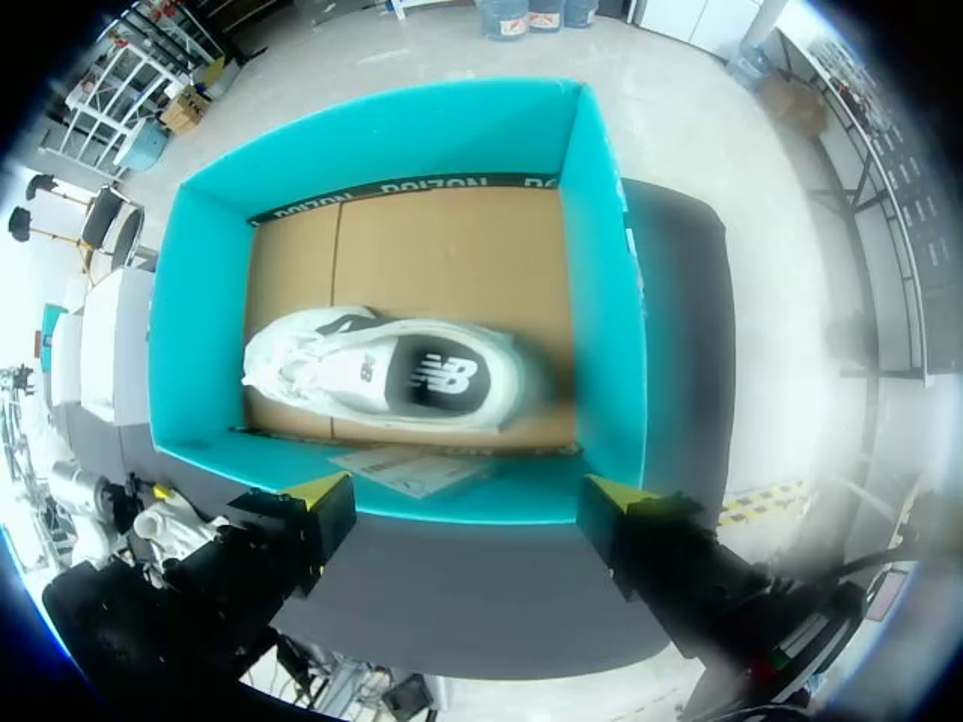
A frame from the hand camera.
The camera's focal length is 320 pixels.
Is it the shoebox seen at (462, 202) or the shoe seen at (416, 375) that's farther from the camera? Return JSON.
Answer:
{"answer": "shoebox"}
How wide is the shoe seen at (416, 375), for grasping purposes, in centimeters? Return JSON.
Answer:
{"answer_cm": 8.3}
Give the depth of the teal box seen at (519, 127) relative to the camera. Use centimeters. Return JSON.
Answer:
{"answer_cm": 20.5}
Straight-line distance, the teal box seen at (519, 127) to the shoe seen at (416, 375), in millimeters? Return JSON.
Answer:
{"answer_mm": 225}
